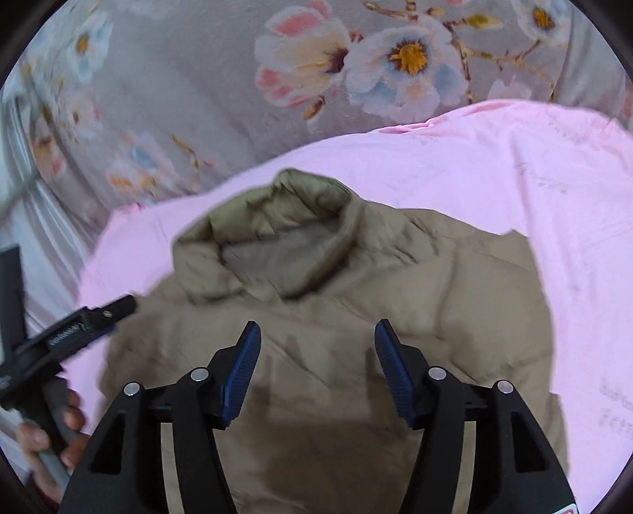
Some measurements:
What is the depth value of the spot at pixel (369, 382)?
Approximately 13.9 cm.
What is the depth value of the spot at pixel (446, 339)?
Approximately 13.7 cm.
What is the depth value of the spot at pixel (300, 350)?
Approximately 17.7 cm.
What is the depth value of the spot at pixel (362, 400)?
Approximately 13.2 cm.
